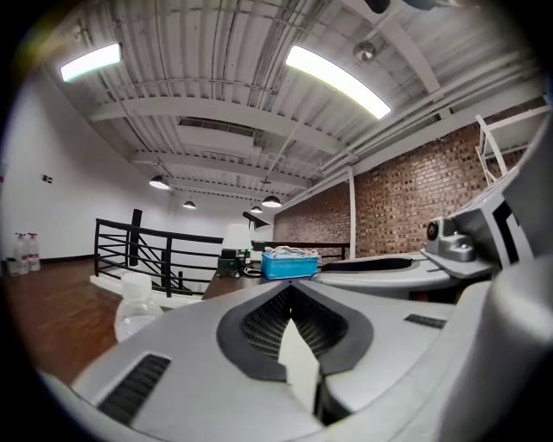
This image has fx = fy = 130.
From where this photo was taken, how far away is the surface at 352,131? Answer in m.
approximately 1.90 m

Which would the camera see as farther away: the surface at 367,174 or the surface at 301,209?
the surface at 301,209

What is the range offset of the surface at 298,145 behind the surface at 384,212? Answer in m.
approximately 0.71 m

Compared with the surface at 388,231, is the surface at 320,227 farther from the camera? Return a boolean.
true

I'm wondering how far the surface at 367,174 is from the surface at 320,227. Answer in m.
approximately 1.64 m

